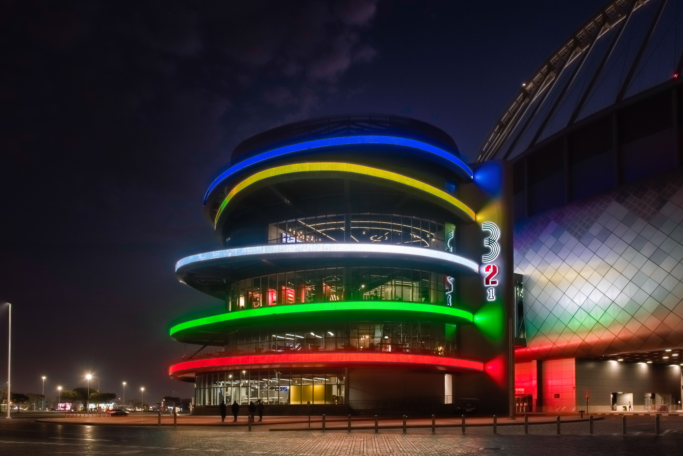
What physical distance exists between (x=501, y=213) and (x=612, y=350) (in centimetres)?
1637

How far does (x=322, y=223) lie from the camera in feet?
215

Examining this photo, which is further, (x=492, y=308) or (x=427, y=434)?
(x=492, y=308)

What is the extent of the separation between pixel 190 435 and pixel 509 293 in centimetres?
4130

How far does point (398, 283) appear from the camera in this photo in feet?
208

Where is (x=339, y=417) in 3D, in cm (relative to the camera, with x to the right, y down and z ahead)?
(-15, 1480, 5350)

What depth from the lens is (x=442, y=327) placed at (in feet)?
213

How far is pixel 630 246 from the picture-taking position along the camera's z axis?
6159 cm

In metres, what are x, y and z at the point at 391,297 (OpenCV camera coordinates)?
(4.56, 6.31, 62.50)

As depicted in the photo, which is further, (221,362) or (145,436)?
(221,362)

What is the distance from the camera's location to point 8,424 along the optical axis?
158ft

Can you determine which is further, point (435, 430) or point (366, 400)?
point (366, 400)

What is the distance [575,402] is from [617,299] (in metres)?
11.1

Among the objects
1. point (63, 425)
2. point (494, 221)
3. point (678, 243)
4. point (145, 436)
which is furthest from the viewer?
point (494, 221)

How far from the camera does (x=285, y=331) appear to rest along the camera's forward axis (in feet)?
209

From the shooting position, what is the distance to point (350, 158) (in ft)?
205

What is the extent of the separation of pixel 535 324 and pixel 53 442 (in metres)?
51.5

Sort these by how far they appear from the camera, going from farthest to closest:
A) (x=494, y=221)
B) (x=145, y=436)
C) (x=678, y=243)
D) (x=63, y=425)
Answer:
(x=494, y=221) > (x=678, y=243) > (x=63, y=425) > (x=145, y=436)

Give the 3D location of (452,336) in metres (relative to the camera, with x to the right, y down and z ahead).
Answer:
(10.71, 10.48, 66.38)

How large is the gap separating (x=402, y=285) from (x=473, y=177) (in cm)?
1463

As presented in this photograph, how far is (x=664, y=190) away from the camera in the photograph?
60.1 metres

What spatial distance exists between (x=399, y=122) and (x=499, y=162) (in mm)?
12244

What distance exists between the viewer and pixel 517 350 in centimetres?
7000
